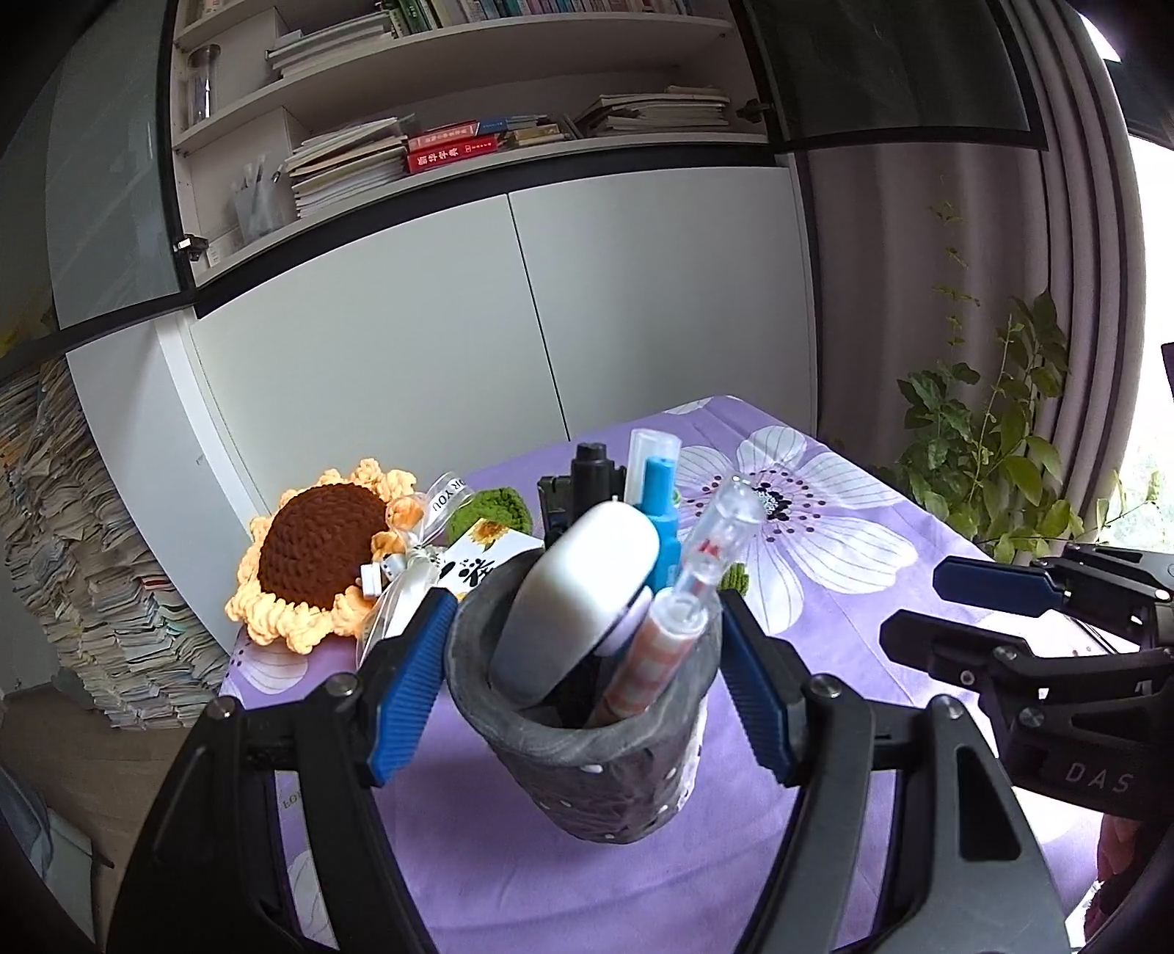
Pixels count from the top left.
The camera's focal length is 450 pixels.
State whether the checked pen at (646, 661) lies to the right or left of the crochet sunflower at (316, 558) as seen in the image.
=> Right.
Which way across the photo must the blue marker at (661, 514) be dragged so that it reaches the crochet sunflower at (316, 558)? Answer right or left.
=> Left.
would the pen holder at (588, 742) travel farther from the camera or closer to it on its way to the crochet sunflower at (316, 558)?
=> Farther.
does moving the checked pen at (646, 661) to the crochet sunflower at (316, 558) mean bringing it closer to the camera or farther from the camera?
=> Farther.
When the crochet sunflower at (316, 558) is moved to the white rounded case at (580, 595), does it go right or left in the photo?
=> Right.
